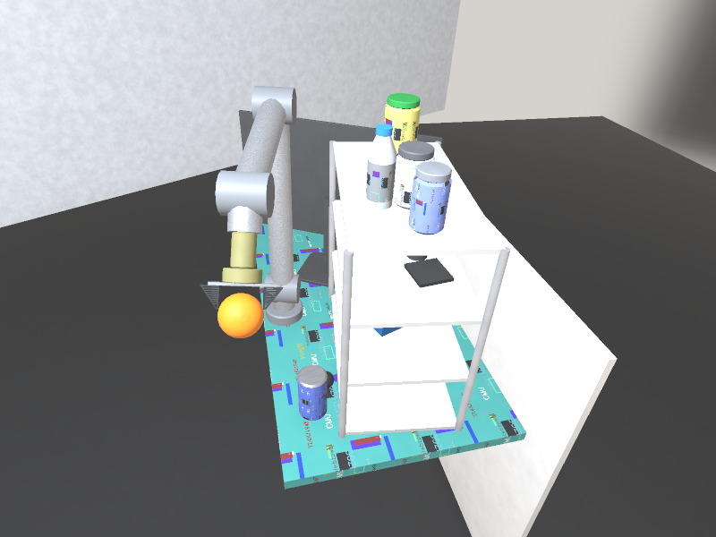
The camera depth at the jar at (407, 169) is 860 mm.
The can at (312, 392) is at a depth of 1035 mm.
The camera depth at the tile at (429, 272) is 1008 mm.
